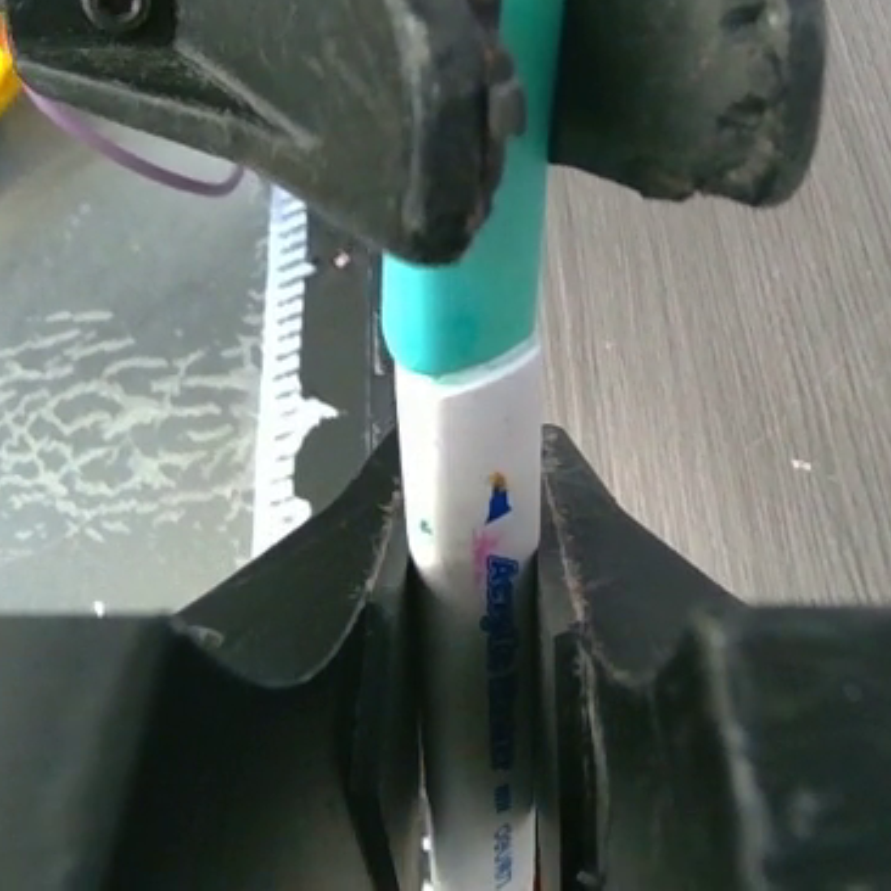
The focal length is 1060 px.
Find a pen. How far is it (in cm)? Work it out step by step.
Pixel: (454, 307)
Edge pixels: (397, 416), (541, 421)
Size in pixels = sqrt((541 - 397)^2 + (421 - 416)^2) = 144 px
True size ≈ 1.2 cm
Depth = focal length * true size / size in pixels = 1060 * 1.2 / 144 = 8.8 cm
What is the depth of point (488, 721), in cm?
10.5
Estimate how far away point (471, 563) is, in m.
0.095
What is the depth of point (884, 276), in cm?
39.6
